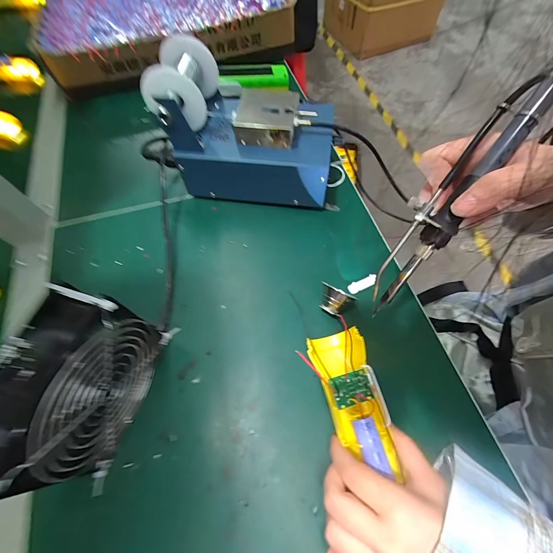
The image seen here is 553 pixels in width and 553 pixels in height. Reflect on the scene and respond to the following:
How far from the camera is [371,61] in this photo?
2.179 metres

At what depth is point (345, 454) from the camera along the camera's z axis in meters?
0.219

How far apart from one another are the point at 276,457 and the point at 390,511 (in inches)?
4.08

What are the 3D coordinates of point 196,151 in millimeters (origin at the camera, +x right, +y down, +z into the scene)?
(-90, -140, 319)

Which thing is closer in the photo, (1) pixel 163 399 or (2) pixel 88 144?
(1) pixel 163 399

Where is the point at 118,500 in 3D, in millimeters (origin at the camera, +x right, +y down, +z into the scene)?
(-132, 188, 238)

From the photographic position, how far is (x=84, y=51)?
0.427 metres

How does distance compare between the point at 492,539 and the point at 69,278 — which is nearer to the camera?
the point at 492,539

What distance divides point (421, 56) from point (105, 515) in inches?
115.18

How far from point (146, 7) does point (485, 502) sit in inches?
30.00

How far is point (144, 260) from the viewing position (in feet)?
1.117

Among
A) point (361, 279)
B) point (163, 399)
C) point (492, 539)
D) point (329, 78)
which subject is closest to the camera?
point (492, 539)

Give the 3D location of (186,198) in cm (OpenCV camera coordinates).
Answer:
(-12.1, -10.5, 38.5)

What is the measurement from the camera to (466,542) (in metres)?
0.166

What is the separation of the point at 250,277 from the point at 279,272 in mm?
34

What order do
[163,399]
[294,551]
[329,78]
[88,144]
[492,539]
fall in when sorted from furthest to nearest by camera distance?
[329,78]
[88,144]
[163,399]
[294,551]
[492,539]

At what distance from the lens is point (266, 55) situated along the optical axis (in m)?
0.517

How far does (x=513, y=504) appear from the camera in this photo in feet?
0.617

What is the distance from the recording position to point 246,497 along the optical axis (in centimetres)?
23.7

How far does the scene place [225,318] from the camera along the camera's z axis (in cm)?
30.6

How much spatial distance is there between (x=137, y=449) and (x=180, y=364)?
0.078 m

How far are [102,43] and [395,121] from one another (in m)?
1.630

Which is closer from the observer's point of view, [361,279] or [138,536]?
[138,536]
